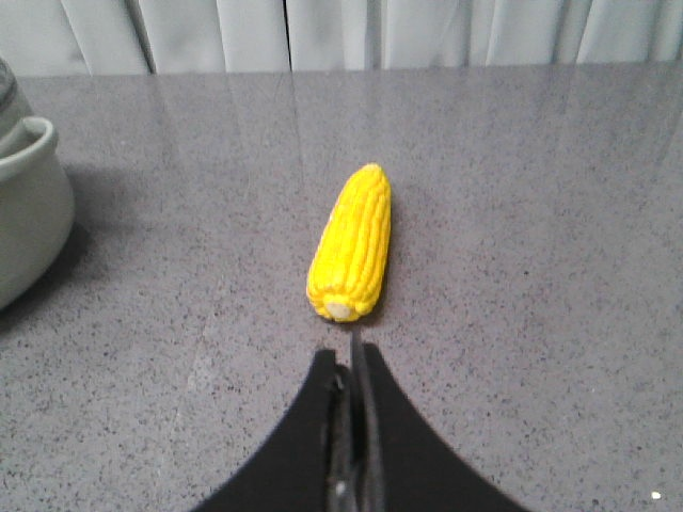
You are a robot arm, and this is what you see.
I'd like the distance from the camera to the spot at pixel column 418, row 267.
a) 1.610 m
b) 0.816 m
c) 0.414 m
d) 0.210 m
c)
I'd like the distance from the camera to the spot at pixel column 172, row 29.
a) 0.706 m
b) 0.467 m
a)
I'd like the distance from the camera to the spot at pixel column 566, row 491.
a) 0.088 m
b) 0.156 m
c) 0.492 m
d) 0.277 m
d)
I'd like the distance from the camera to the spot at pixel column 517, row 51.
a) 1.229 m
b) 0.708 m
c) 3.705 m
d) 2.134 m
b)
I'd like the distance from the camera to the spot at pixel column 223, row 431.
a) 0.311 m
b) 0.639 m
a)
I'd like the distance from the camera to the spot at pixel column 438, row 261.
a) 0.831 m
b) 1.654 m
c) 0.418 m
c)
